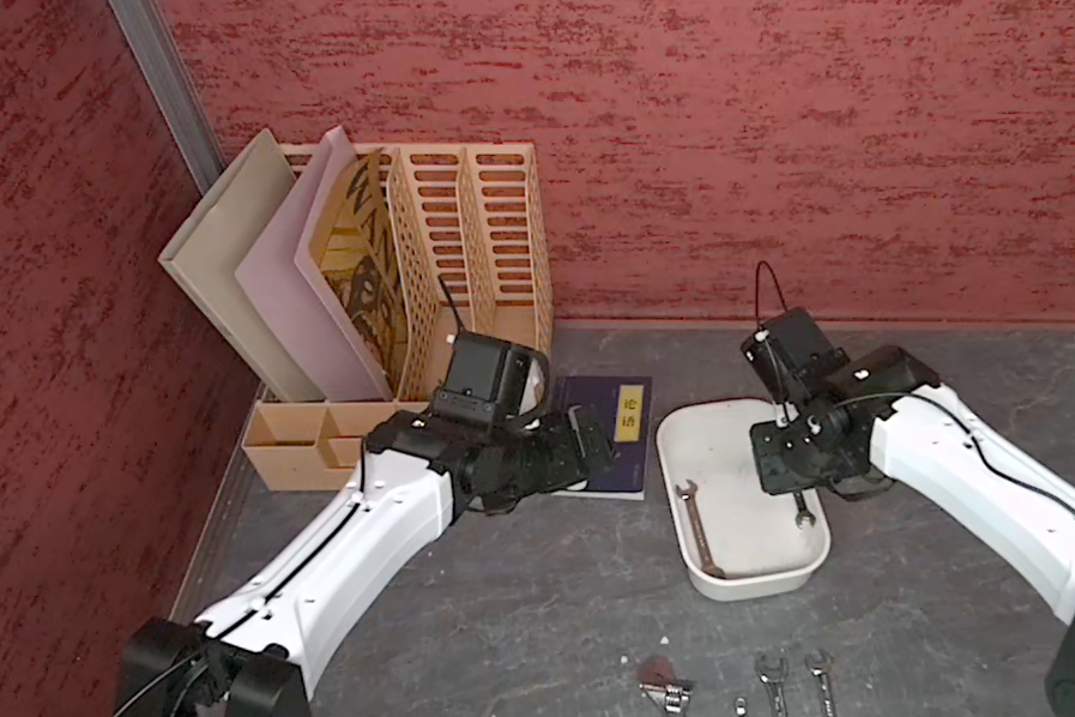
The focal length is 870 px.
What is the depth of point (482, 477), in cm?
64.4
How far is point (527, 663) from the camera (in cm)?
92.1
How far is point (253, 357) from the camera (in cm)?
97.4
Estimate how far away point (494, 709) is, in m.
0.888
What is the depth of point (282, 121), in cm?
102.3
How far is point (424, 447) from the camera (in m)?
0.609
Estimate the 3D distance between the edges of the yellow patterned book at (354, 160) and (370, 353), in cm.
22.6
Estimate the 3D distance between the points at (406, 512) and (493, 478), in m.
0.112
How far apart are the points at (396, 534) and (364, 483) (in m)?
0.042
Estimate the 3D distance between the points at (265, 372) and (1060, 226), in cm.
100.7
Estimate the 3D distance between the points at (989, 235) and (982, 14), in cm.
31.5
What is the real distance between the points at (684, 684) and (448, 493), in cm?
41.4
